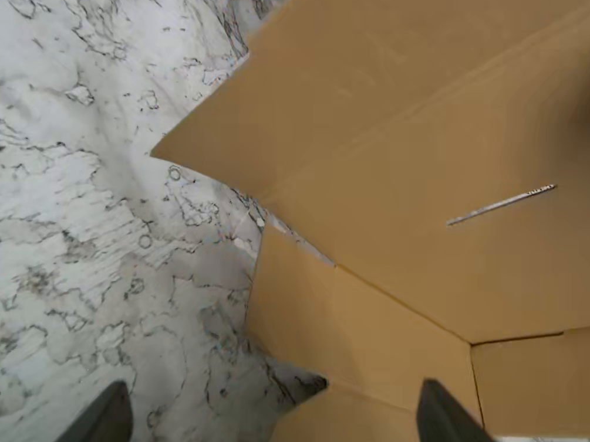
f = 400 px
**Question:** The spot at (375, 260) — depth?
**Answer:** 7.5 inches.

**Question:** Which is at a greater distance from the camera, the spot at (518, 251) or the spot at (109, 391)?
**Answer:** The spot at (518, 251).

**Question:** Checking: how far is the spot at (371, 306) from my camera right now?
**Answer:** 8.1 inches.

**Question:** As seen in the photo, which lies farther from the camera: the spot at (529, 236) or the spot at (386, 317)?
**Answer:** The spot at (386, 317).

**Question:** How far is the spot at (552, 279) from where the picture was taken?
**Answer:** 7.2 inches.

